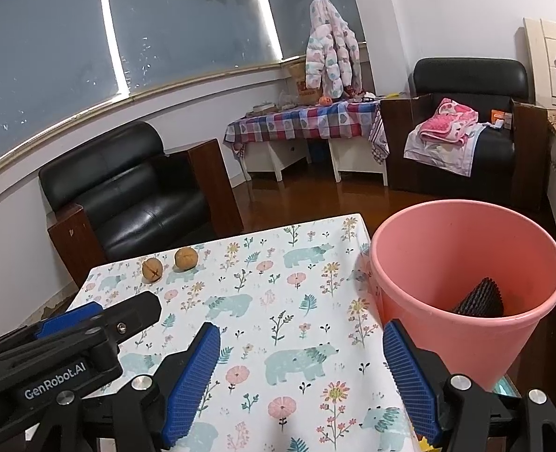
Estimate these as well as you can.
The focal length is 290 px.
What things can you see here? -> There are two round brown objects, a pink tub, a patterned tablecloth, black armchairs, a table with a checked cloth, and some clothing.
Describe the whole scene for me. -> A gripper with blue fingers is held over a table with a white cloth printed with animals and flowers. Two small round brown objects and a large pink tub are in front of it. Behind are black armchairs with brown wooden sides and a table with a checked cloth, in a room with a wide window.
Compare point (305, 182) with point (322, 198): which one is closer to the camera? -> Point (322, 198).
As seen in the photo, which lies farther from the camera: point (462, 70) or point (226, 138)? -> Point (226, 138).
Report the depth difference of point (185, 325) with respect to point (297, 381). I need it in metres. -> 0.10 m.
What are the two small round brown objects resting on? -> They are resting on the white cloth with the animal and flower print.
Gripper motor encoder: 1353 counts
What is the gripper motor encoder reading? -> 1353 counts
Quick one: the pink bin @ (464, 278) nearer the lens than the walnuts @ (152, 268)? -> Yes.
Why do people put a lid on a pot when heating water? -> A lid keeps the heat in, so the water boils sooner.
